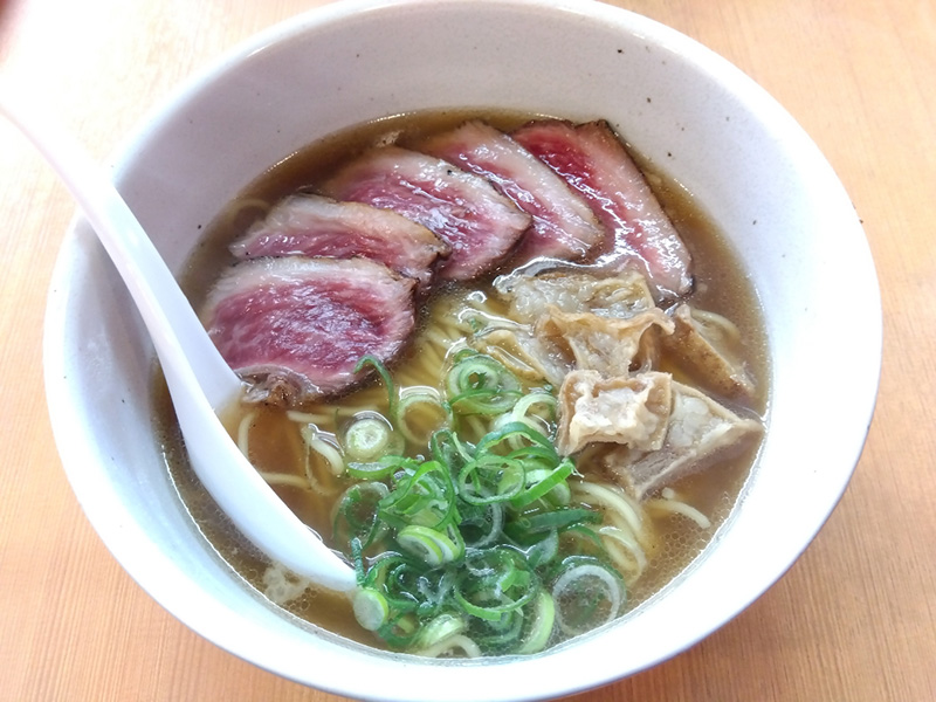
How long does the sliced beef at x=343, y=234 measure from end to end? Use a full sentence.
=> The longest side of the sliced beef at x=343, y=234 is approximately 2.0 in.
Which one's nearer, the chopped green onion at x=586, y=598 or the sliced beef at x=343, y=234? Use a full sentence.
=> Measured from the camera, the closer of the chopped green onion at x=586, y=598 and the sliced beef at x=343, y=234 is the chopped green onion.
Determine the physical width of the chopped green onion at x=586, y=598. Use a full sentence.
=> In reality, the chopped green onion at x=586, y=598 is 0.7 in wide.
